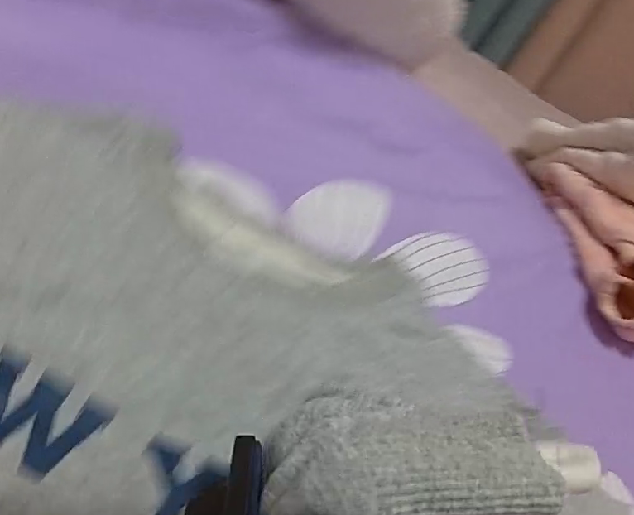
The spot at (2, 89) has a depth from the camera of 0.246m.
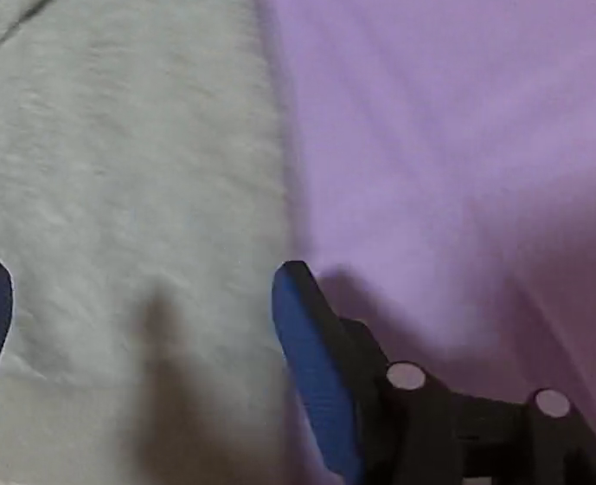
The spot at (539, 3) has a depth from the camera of 0.136m.
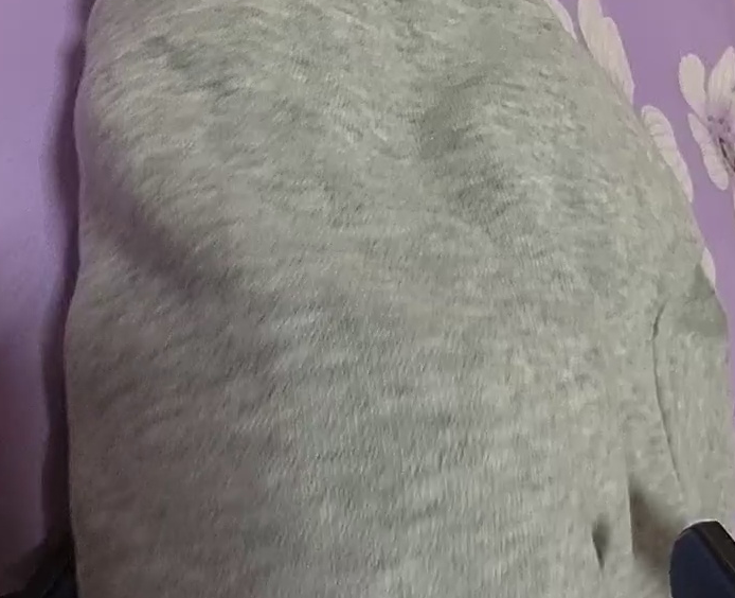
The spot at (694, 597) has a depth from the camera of 0.093m.
